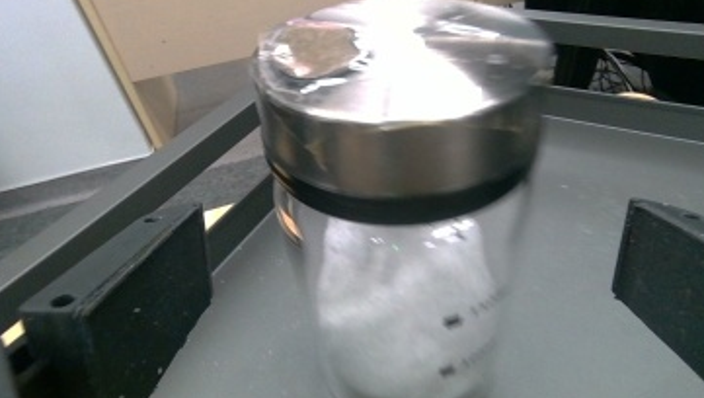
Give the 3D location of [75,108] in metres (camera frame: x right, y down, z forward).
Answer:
(-0.905, -0.298, 1.394)

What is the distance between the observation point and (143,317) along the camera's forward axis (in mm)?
69

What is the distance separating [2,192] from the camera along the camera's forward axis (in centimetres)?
145.9

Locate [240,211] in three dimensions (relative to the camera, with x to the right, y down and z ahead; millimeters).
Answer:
(-85, 10, 330)

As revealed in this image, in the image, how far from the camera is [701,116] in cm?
31.4

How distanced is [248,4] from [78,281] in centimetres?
138.5

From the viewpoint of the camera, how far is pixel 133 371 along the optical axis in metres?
0.068

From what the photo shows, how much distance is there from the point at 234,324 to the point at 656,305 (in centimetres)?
23.9

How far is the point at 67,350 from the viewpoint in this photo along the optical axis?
0.190ft

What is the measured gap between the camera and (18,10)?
3.923 ft

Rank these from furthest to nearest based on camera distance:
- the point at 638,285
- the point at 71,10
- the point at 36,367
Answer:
the point at 71,10 → the point at 638,285 → the point at 36,367

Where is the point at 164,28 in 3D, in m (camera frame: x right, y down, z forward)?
(-0.570, -0.522, 1.288)

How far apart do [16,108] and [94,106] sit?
0.213 meters

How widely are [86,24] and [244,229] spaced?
127.8 centimetres

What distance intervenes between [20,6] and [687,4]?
1.808m

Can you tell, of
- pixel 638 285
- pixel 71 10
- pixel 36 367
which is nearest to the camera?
pixel 36 367

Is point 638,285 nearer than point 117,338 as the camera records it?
No

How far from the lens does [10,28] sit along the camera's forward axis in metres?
1.215

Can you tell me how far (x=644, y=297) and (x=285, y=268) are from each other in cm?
24.7

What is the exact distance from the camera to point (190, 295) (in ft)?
0.274

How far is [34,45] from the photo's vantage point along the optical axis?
1.257m
